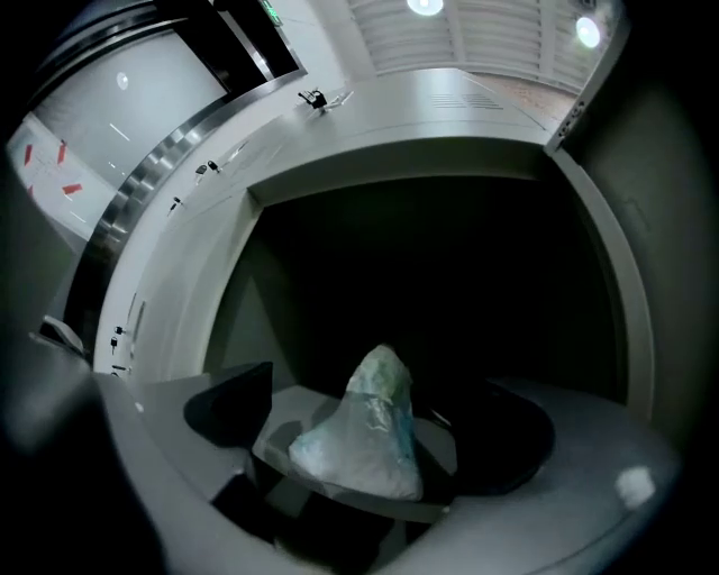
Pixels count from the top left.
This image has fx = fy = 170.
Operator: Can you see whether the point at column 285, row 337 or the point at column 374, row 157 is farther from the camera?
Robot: The point at column 285, row 337 is further.
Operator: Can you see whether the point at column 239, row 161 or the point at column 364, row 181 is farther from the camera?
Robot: The point at column 239, row 161 is further.
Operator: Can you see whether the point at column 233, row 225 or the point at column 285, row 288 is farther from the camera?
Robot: The point at column 285, row 288 is further.
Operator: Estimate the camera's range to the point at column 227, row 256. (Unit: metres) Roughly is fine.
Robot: I'd estimate 0.13 m.
